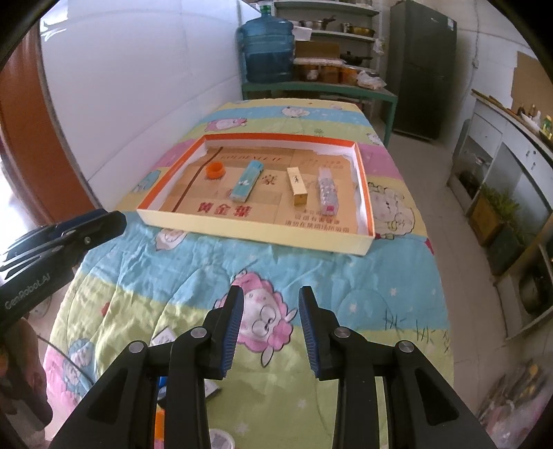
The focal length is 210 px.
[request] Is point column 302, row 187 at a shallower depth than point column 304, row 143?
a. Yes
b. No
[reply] a. Yes
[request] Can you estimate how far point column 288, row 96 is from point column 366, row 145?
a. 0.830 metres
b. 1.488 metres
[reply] b. 1.488 metres
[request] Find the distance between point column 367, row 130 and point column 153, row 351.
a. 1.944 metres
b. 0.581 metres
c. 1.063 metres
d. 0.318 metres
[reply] b. 0.581 metres
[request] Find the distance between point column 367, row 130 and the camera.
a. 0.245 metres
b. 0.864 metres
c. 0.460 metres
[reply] c. 0.460 metres
